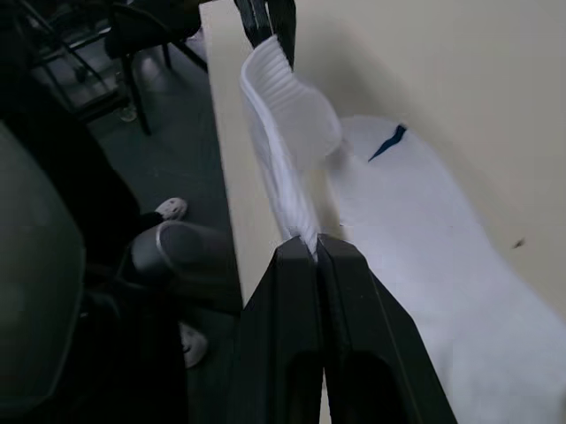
Give me the depth of pixel x=183, y=239.
Answer: approx. 41.9 cm
Say which is nearer to the lens: pixel x=301, y=239 or pixel x=175, y=204.
Answer: pixel x=301, y=239
Which has more distance from the camera: pixel x=366, y=30 or pixel x=469, y=303?
Answer: pixel x=366, y=30
